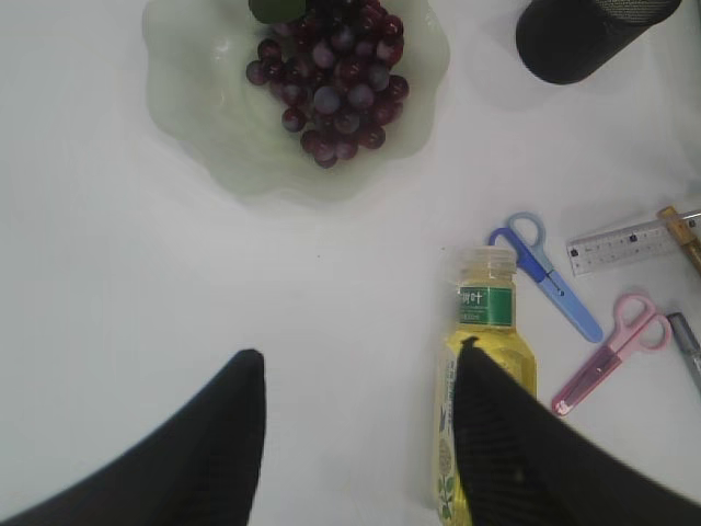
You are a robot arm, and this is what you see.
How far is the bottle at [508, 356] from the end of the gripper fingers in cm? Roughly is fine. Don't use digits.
twenty-nine centimetres
